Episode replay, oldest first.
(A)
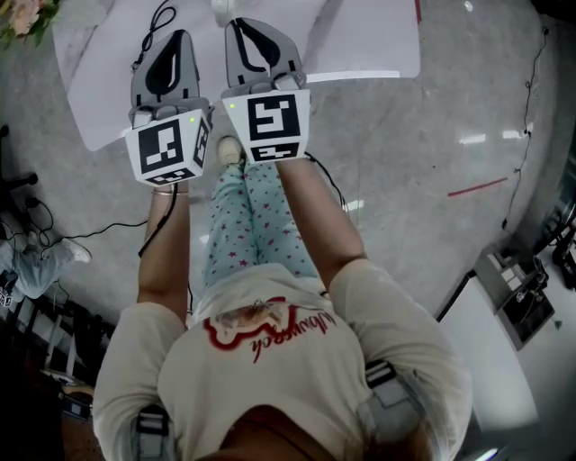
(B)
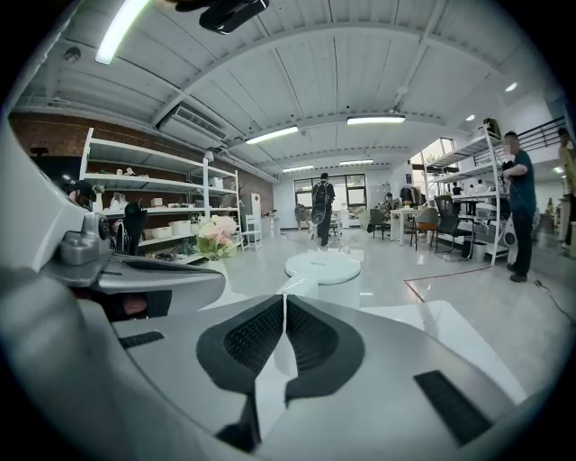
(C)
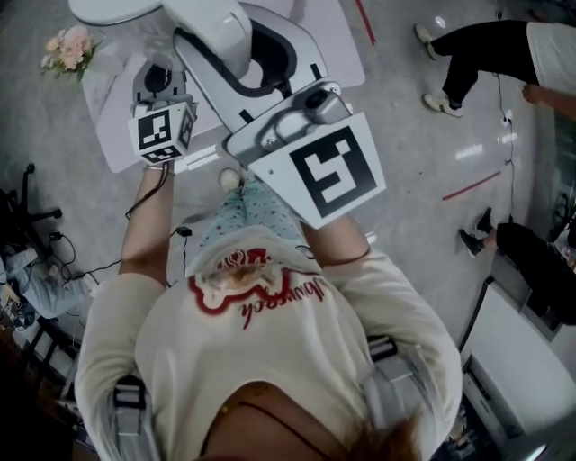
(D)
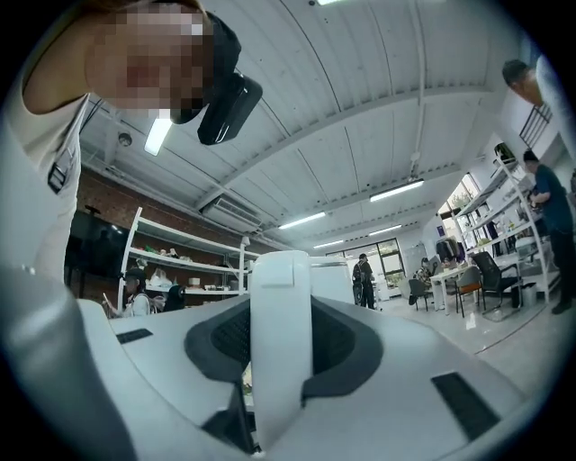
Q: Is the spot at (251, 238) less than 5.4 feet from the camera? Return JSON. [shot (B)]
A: {"value": false}
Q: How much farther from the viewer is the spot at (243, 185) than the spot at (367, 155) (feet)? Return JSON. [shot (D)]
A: {"value_ft": 1.8}
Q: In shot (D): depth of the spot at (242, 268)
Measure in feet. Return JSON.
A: {"value_ft": 8.7}
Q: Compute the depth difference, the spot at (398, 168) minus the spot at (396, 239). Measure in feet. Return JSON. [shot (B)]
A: {"value_ft": 5.5}
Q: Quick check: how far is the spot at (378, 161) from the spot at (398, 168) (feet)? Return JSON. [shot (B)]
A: {"value_ft": 3.4}
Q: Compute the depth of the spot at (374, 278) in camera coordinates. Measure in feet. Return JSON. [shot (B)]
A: {"value_ft": 4.7}
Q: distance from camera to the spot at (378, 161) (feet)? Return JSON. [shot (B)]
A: {"value_ft": 14.8}
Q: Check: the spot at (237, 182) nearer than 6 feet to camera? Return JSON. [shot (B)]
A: {"value": false}
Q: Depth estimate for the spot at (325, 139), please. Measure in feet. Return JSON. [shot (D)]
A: {"value_ft": 5.6}
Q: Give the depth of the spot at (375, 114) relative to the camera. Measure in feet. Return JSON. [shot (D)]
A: {"value_ft": 3.7}
